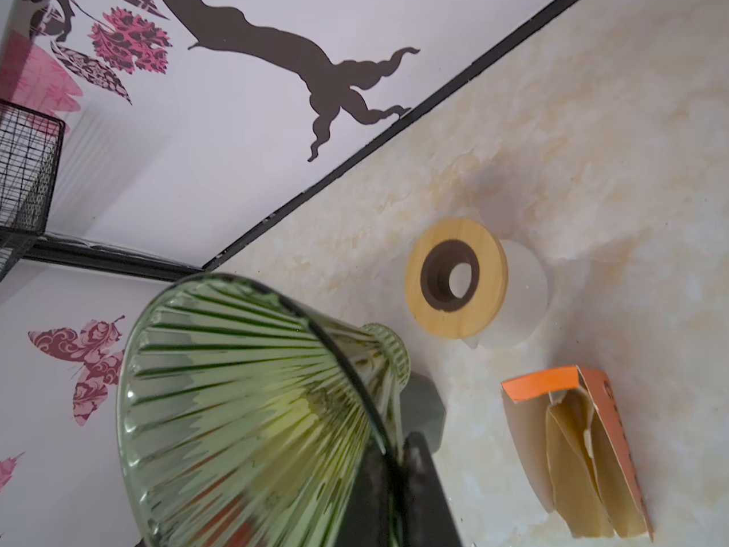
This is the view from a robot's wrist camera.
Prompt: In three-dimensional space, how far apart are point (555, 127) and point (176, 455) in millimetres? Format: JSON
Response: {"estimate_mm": 415}

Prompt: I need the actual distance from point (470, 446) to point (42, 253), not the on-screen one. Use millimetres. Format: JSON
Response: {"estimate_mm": 805}

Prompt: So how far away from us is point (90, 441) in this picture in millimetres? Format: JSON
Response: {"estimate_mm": 748}

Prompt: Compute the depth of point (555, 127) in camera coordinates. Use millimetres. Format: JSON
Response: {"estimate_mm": 384}

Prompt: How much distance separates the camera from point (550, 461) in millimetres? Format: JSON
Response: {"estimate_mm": 258}

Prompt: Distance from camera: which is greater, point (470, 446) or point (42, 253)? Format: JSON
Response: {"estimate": "point (42, 253)"}

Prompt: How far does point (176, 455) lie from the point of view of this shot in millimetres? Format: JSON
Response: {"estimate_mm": 128}

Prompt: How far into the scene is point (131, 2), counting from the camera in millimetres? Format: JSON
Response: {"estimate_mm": 411}

